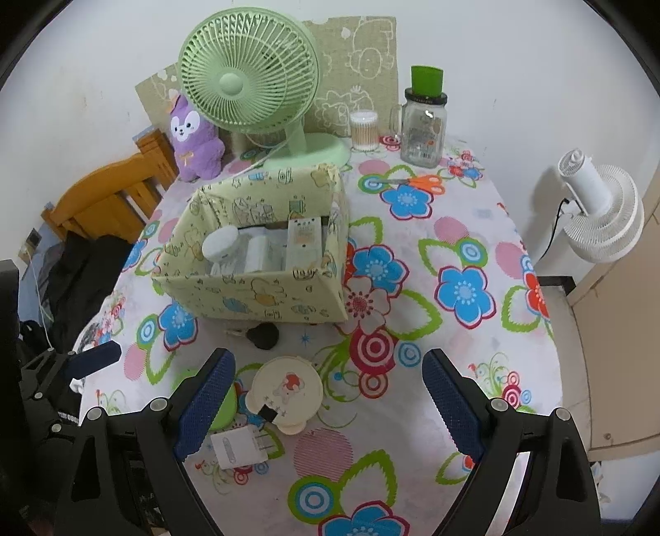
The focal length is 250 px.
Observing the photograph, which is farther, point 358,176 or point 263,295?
point 358,176

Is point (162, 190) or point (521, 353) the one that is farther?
point (162, 190)

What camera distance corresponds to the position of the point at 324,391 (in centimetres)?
23.6

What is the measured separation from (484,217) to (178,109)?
0.621 meters

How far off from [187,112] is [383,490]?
68.1 centimetres

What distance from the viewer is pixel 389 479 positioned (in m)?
0.179

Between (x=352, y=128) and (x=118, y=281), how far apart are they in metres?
0.543

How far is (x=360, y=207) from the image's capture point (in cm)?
36.3

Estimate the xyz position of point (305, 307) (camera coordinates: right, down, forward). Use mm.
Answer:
(-21, 23, 232)

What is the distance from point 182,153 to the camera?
0.428 m

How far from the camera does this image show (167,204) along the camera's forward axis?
1.536ft

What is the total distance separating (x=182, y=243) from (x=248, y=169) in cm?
27.7

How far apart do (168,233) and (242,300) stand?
0.306 metres

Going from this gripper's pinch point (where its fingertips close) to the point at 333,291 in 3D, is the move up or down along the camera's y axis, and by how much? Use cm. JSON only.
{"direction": "up", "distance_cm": 2.9}

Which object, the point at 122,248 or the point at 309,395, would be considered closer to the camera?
the point at 309,395

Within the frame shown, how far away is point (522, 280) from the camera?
26.3cm

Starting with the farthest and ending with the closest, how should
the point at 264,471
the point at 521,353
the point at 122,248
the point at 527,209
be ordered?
the point at 122,248
the point at 527,209
the point at 521,353
the point at 264,471

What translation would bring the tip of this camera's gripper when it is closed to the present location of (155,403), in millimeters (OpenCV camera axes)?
(-60, 5, -65)

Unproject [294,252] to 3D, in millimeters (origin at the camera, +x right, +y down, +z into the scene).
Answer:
(-40, -35, 297)

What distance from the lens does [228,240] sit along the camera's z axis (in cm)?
28.7

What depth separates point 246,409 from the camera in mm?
234

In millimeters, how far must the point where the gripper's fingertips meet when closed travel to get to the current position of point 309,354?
137

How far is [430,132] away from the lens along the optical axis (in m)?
0.338

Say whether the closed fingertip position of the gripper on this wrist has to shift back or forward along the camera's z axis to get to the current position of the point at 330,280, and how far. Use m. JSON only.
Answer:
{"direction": "forward", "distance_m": 0.069}

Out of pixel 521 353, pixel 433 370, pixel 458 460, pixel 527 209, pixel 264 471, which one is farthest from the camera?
pixel 527 209

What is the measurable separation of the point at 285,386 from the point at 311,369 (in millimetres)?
31

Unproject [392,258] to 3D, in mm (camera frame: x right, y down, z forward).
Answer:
(80, -30, 308)
